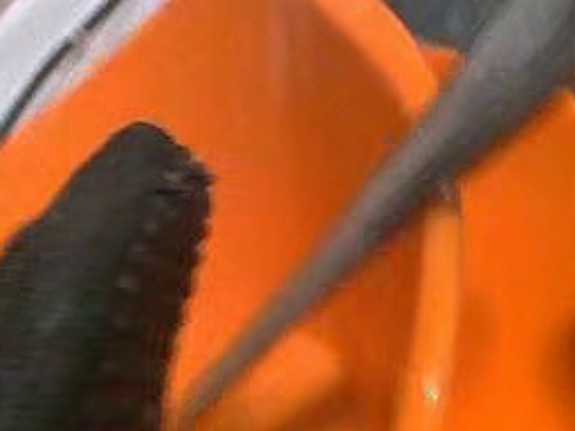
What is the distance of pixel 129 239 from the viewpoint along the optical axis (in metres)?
0.08

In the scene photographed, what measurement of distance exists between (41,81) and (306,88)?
301 millimetres

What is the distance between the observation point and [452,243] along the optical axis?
101mm

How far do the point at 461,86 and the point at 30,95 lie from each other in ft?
1.22

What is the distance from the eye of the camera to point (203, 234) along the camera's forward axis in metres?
0.10

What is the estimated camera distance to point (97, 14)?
44.8 cm

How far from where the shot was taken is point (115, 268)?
0.08 m

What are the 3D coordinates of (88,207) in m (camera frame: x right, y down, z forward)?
(-0.018, -0.001, 0.087)

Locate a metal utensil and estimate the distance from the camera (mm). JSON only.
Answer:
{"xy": [504, 52], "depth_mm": 91}

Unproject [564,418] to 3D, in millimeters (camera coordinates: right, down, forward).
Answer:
(36, 26, 119)

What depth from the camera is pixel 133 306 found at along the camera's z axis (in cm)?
7.8

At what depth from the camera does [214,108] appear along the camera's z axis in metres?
0.20

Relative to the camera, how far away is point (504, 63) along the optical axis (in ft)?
0.30

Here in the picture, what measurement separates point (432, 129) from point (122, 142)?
34 mm
